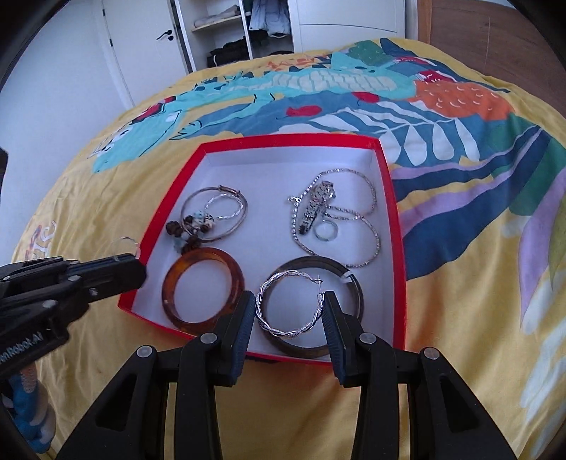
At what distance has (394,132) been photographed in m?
0.256

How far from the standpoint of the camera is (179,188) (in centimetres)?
20.6

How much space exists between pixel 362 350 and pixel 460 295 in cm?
10.4

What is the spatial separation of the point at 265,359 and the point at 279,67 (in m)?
0.827

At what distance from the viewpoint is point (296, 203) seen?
0.203 meters

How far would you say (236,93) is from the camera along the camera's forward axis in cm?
44.0

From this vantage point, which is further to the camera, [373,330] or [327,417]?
[373,330]

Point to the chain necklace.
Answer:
[368, 226]

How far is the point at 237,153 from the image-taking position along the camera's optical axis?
23.5cm

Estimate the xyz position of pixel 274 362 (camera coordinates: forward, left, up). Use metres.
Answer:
(0.129, 0.009, -0.081)

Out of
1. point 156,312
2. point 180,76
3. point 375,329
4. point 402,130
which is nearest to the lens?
point 375,329

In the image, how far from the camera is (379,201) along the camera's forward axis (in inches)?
7.26

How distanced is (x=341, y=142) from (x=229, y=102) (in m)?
0.338

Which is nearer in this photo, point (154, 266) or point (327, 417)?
point (327, 417)

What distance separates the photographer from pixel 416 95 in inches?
13.17

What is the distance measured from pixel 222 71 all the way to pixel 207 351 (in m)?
1.040

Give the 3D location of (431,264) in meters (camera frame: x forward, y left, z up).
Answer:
(0.139, -0.109, -0.017)

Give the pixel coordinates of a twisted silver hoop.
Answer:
(290, 304)

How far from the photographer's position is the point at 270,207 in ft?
0.676

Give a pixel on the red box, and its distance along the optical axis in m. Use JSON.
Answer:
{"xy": [396, 226], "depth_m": 0.139}

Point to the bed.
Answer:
[460,354]
